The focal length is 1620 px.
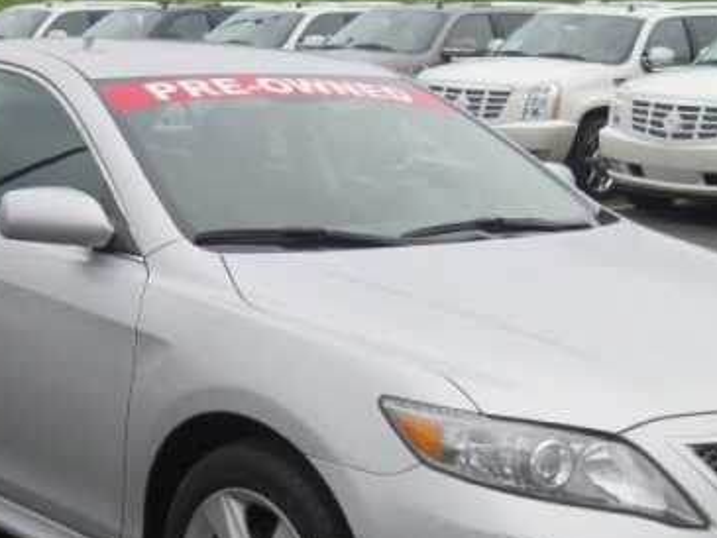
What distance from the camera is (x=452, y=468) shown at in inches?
134

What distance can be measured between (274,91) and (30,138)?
0.76 metres

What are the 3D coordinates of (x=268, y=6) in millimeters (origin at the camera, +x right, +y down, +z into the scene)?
(-1213, -3502, 21817)

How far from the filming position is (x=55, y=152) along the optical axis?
4717 mm

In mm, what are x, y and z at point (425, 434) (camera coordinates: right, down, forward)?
(142, 354, 3452)

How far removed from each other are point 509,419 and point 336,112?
183 centimetres

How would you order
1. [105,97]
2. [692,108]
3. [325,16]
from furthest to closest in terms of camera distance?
[325,16]
[692,108]
[105,97]

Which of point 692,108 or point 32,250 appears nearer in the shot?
point 32,250

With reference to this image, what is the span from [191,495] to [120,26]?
18.4m

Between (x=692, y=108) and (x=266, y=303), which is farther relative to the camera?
(x=692, y=108)

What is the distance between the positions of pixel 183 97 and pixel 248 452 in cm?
143

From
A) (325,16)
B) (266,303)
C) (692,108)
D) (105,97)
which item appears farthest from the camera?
(325,16)

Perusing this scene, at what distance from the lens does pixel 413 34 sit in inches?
714

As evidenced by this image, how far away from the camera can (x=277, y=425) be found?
367 cm

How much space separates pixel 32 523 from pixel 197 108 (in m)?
1.29

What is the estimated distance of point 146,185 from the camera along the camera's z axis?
173 inches

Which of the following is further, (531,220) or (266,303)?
(531,220)

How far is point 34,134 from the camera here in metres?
4.83

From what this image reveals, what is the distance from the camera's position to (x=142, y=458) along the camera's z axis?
4.05 meters

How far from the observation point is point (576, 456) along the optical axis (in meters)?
3.41

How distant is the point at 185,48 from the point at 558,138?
9.92m

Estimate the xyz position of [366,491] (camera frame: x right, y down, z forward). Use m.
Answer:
(0.02, 0.48, 3.47)

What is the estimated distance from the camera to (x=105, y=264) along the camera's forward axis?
4305 millimetres
